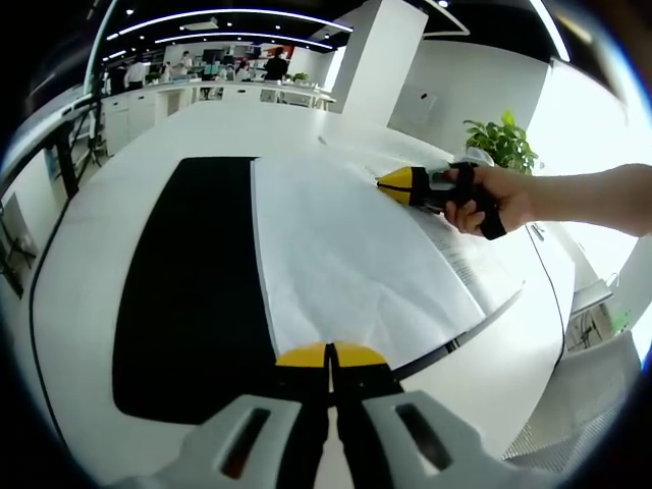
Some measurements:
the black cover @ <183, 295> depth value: 11.9 cm
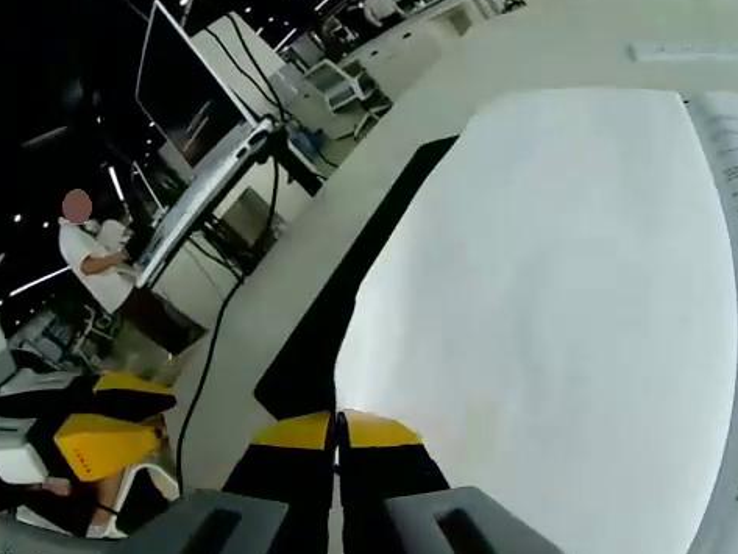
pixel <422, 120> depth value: 42.6 cm
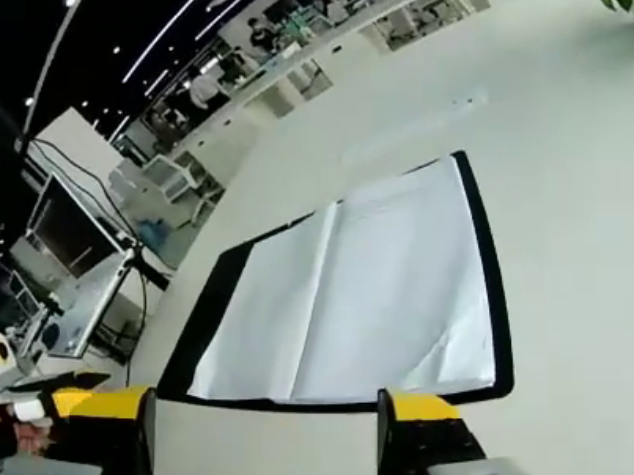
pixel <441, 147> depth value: 44.9 cm
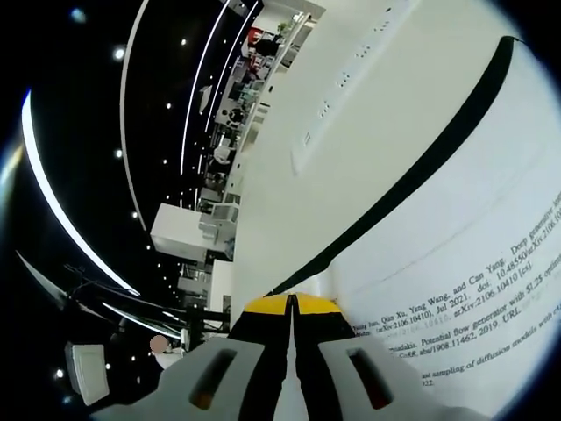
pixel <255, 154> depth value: 65.8 cm
